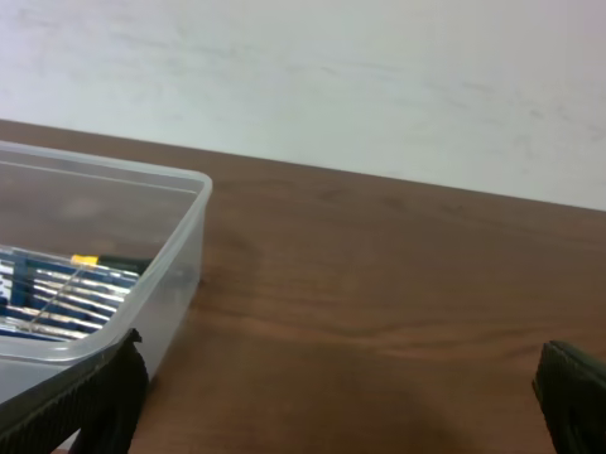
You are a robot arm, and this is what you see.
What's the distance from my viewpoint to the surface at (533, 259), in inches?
18.3
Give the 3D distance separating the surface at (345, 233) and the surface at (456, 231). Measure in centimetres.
14.7
